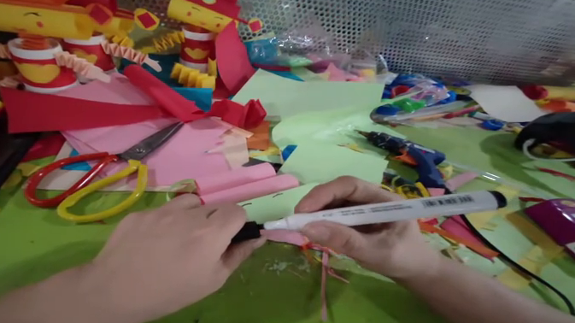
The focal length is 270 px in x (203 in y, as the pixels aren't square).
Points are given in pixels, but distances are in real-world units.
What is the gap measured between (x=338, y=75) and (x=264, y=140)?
0.26 metres

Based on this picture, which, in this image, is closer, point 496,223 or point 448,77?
point 496,223

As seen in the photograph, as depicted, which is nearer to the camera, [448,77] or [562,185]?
[562,185]

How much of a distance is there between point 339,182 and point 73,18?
34.1 cm

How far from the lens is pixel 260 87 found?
1.485 ft

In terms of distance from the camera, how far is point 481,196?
16.9 cm

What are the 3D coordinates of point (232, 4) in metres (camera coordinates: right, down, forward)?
(-0.088, -0.321, 0.431)

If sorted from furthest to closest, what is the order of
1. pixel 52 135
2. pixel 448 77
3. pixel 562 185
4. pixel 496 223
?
pixel 448 77 > pixel 562 185 > pixel 496 223 > pixel 52 135

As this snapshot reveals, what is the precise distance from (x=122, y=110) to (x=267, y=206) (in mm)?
260

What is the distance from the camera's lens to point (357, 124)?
468mm

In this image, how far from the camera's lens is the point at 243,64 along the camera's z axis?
48.1cm

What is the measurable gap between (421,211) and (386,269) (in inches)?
2.01

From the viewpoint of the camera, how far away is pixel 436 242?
12.21 inches

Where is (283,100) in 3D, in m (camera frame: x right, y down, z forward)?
(-0.009, -0.127, 0.441)

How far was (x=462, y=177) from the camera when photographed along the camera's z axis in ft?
1.42

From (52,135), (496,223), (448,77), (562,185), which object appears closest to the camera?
(52,135)

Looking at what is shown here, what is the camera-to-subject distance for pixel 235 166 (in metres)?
0.30

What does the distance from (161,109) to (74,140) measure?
0.12 meters

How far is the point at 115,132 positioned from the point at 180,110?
3.44 inches

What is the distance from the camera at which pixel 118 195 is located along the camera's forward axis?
0.23m

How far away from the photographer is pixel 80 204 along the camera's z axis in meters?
0.21

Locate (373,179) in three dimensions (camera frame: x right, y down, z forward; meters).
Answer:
(0.090, 0.026, 0.316)
